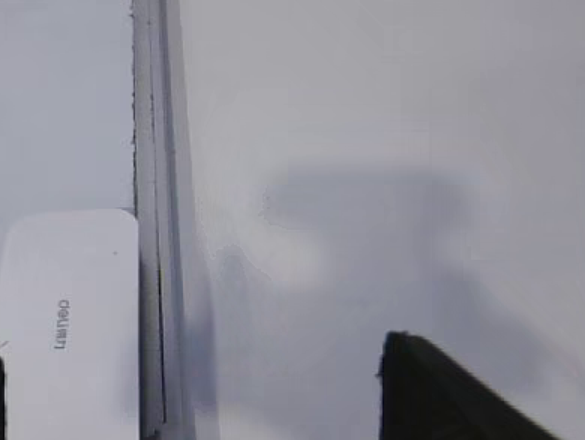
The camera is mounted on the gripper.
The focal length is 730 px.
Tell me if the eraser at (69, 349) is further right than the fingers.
No
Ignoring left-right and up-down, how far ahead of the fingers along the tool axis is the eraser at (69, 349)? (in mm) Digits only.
152
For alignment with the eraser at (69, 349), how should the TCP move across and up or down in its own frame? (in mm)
left: 45, down: 93
